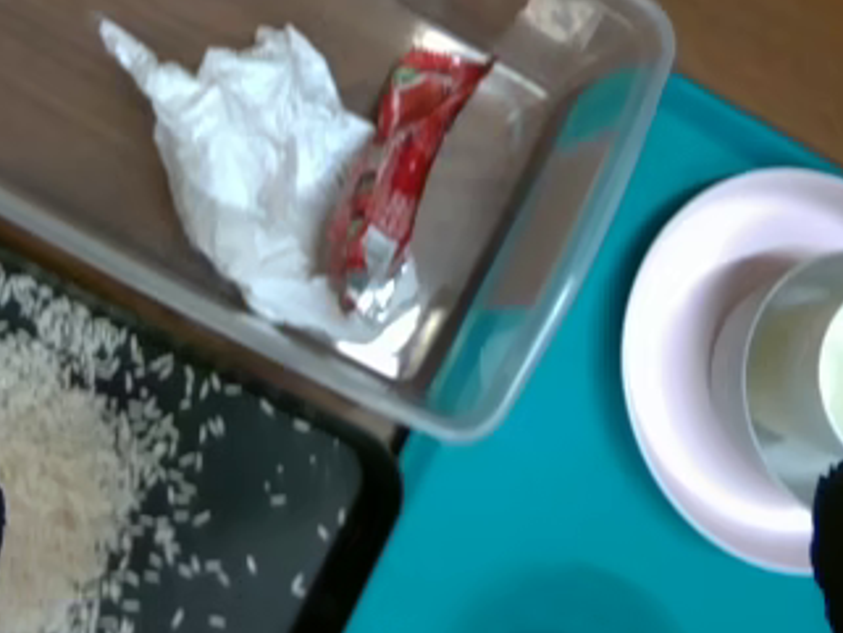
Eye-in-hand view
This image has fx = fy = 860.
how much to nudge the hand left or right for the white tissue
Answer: 61 mm left
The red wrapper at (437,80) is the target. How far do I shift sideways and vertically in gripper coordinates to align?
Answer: 12 mm right, 55 mm down
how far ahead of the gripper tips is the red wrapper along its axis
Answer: 308 mm
